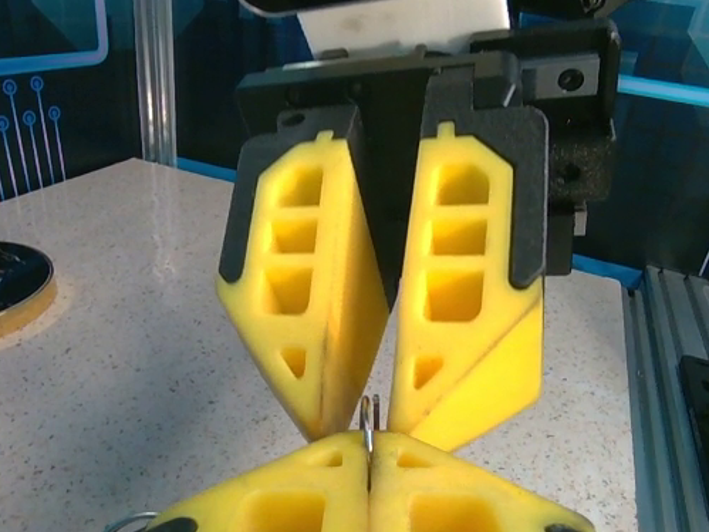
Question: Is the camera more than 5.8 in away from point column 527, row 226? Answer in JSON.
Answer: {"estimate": false}

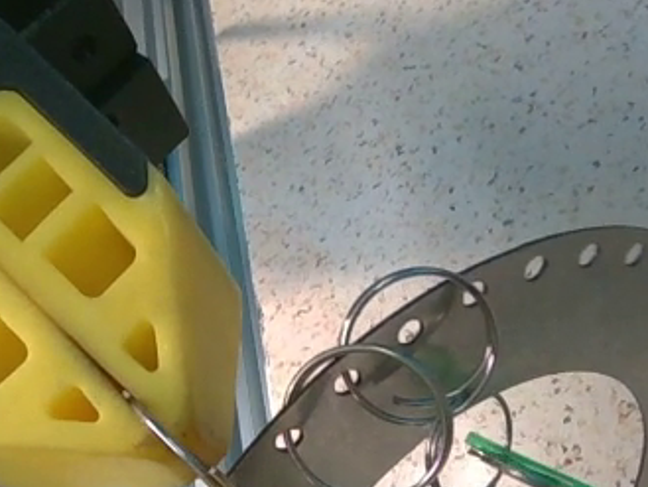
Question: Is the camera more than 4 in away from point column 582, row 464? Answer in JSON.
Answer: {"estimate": true}

